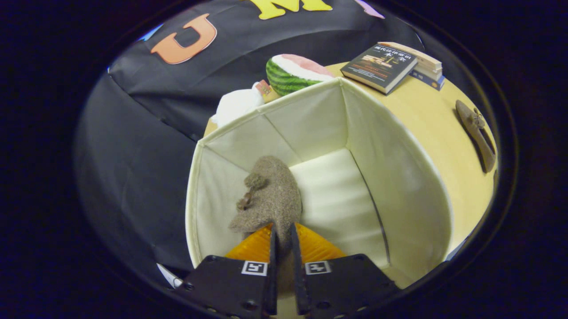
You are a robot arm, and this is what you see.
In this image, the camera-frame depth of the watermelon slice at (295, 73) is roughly 249 millimeters.
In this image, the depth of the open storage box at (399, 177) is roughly 87 millimeters.
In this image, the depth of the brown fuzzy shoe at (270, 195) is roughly 150 millimeters.
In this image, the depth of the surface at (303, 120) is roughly 168 millimeters.
